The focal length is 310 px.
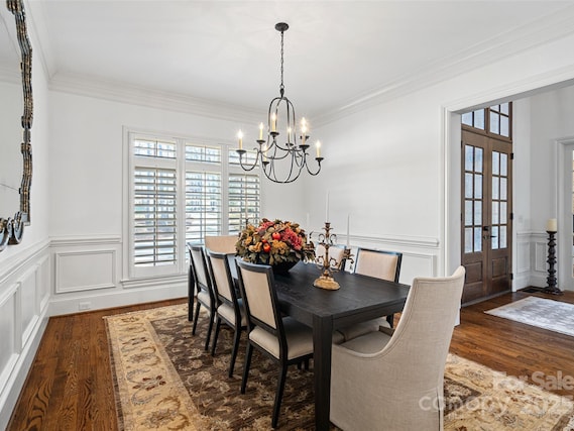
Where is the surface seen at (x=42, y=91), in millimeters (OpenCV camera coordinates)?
(-2518, -1279, 3105)

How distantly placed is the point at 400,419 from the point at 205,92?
159 inches

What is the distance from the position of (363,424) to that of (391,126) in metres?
3.37

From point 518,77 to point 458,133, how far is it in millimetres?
736

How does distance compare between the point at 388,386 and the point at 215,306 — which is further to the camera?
the point at 215,306

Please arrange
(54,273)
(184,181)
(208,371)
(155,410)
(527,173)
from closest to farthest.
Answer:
(155,410) → (208,371) → (54,273) → (184,181) → (527,173)

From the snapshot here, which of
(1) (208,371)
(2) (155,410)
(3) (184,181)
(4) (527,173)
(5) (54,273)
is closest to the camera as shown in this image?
(2) (155,410)

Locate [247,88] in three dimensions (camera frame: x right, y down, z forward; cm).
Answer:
(-51, -164, 400)

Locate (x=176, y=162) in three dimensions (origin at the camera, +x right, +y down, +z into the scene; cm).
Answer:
(-155, -74, 426)

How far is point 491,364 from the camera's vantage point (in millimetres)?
2567

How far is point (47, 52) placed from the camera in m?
2.98

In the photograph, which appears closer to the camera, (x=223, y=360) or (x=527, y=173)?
(x=223, y=360)

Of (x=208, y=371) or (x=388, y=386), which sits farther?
(x=208, y=371)

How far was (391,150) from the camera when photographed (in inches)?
157

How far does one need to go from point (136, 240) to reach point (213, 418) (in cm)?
280

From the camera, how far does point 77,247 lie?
11.9ft

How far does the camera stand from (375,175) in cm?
420

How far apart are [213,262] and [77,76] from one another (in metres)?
2.96

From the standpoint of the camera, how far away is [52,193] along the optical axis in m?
3.49

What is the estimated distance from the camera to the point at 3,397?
1656 mm

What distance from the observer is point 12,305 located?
74.8 inches

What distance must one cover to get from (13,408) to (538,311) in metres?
5.17

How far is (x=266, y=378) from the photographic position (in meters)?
2.27
